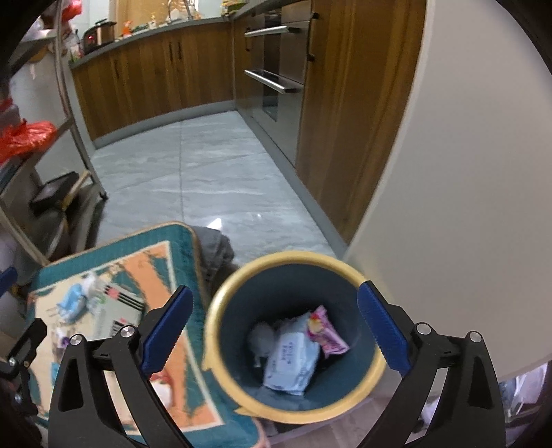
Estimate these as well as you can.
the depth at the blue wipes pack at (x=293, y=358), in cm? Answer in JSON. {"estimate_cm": 36.4}
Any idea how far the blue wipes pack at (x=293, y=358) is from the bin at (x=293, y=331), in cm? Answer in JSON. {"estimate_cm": 6.9}
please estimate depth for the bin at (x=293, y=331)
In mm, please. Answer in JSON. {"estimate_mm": 422}
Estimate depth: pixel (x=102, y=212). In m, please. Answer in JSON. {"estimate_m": 0.744}
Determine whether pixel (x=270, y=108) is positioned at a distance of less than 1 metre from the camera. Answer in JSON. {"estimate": true}
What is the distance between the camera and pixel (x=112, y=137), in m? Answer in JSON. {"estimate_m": 1.189}
